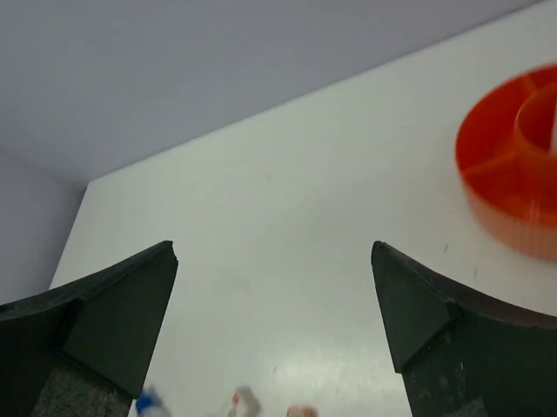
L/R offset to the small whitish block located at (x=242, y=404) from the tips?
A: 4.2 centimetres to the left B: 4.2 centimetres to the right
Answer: A
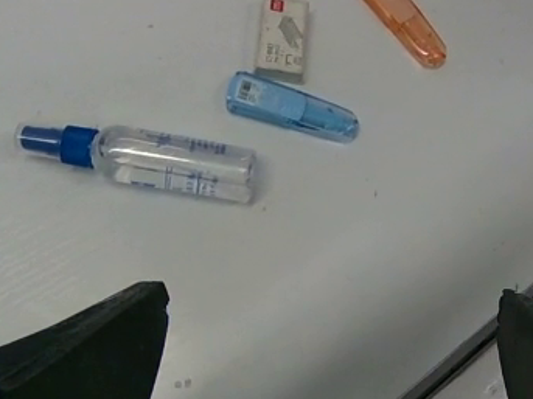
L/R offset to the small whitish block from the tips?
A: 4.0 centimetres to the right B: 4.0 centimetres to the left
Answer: B
